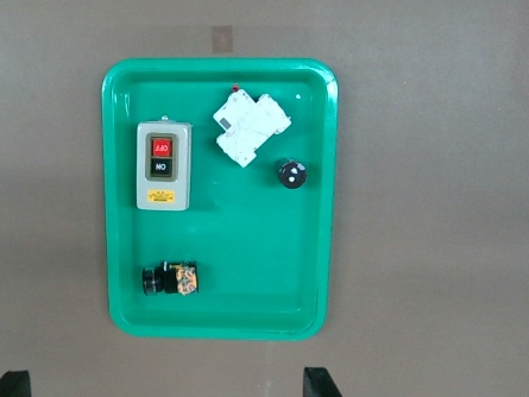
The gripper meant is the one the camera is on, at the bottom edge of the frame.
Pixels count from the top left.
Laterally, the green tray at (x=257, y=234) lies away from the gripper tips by 81 mm to the right.
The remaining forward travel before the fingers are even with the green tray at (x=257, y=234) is 403 mm.
